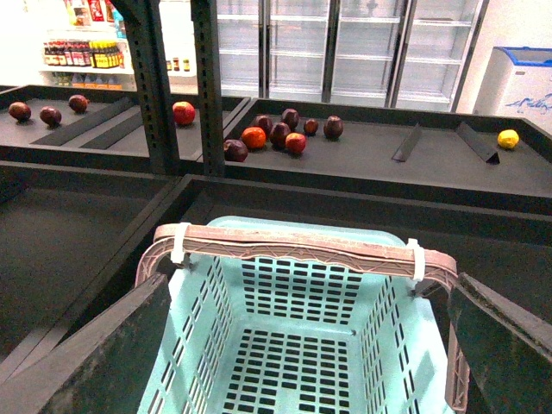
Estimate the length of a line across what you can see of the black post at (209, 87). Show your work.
Actual size ≈ 4.9 cm
Opposite edges: (199, 88), (220, 87)
Size in pixels = √((220 − 199)² + (88 − 87)²) = 21 px
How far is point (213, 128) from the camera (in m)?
0.82
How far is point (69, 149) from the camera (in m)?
1.03
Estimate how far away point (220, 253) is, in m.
0.31
